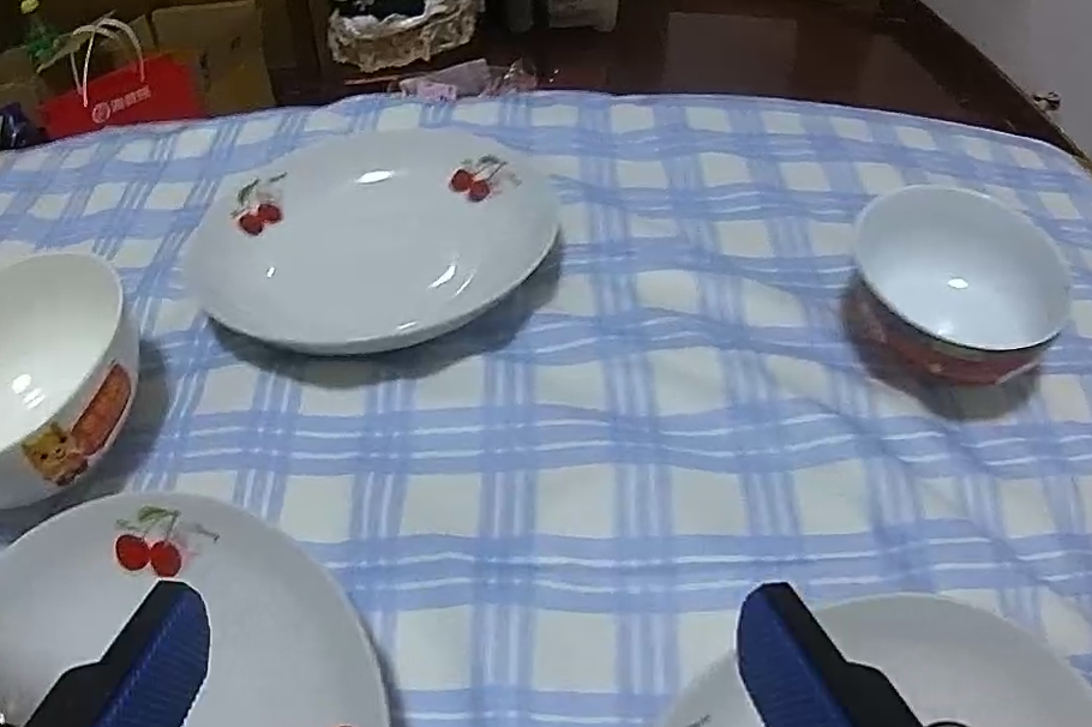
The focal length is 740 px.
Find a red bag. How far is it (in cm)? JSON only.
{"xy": [115, 98], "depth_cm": 92.4}
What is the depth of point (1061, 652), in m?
0.199
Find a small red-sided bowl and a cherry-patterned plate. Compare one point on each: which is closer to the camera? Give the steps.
Small red-sided bowl: at (957, 289), depth ~ 30.4 cm
Cherry-patterned plate: at (376, 241), depth ~ 38.4 cm
Depths: 30.4 < 38.4
Answer: small red-sided bowl
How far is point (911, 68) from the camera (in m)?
1.547
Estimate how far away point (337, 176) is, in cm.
41.9
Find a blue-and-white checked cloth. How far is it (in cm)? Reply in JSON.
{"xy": [597, 433], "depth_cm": 28.7}
